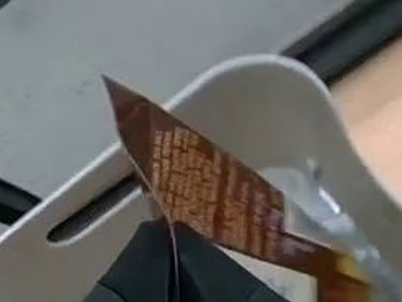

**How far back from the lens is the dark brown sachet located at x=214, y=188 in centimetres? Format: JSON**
{"value_cm": 12.5}

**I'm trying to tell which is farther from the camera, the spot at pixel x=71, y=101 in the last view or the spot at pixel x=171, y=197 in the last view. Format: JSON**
{"value": "spot at pixel x=71, y=101 in the last view"}

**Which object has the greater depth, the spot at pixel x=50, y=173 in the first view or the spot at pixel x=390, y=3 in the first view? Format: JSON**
{"value": "spot at pixel x=50, y=173 in the first view"}

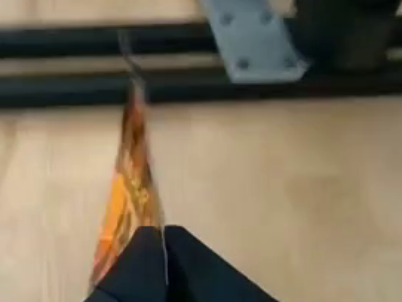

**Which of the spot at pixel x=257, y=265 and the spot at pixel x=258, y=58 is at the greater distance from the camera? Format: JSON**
{"value": "spot at pixel x=258, y=58"}

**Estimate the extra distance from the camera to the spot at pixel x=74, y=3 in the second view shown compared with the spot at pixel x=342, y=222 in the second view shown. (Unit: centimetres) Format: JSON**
{"value_cm": 10.8}

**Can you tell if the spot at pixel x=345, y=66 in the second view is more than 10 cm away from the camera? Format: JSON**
{"value": true}

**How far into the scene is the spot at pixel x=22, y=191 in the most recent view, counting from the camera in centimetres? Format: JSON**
{"value_cm": 26.5}

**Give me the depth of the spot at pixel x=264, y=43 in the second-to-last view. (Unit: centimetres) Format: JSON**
{"value_cm": 116.1}

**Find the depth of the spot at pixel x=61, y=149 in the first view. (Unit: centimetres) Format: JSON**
{"value_cm": 121.0}

